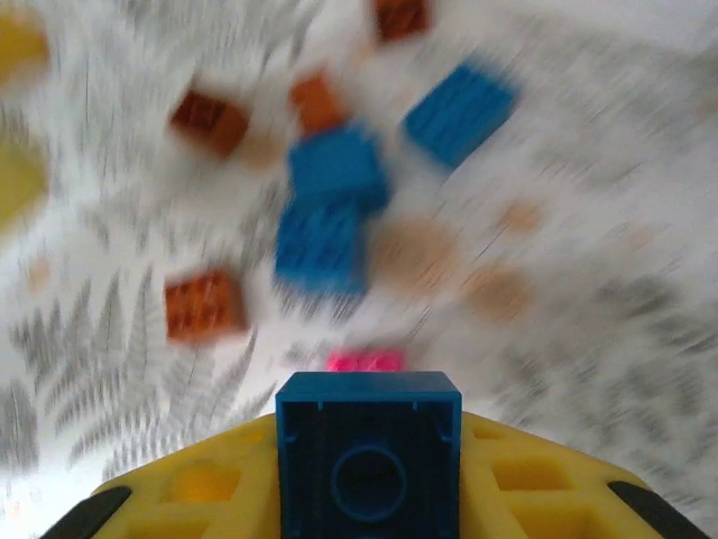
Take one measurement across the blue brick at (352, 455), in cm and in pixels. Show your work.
True size ≈ 2.9 cm
Edges: (279, 455), (459, 455)
Size in the image = 459 − 279 = 180 px
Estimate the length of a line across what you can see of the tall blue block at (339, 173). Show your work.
True size ≈ 4.0 cm
Edges: (293, 187), (381, 162)
Size in the image = √((381 − 293)² + (187 − 162)²) = 91 px
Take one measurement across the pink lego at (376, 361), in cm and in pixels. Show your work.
True size ≈ 3.1 cm
Edges: (328, 361), (403, 361)
Size in the image = 403 − 328 = 75 px
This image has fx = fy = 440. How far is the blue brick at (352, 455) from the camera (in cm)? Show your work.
Distance from the camera = focal length × true size ÷ size in the image = 440 × 2.9 ÷ 180 = 7.1 cm
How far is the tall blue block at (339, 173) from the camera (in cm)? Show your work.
Distance from the camera = focal length × true size ÷ size in the image = 440 × 4.0 ÷ 91 = 19.3 cm
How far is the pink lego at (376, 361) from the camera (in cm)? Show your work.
Distance from the camera = focal length × true size ÷ size in the image = 440 × 3.1 ÷ 75 = 18.2 cm
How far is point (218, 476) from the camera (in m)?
0.072
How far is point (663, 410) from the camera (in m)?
0.172
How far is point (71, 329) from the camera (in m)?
0.232
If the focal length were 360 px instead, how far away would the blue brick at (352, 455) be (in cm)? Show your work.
Distance from the camera = focal length × true size ÷ size in the image = 360 × 2.9 ÷ 180 = 5.8 cm
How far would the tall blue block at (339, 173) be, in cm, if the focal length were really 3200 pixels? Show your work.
Distance from the camera = focal length × true size ÷ size in the image = 3200 × 4.0 ÷ 91 = 140.7 cm
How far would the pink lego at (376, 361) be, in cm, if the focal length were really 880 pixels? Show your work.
Distance from the camera = focal length × true size ÷ size in the image = 880 × 3.1 ÷ 75 = 36.4 cm
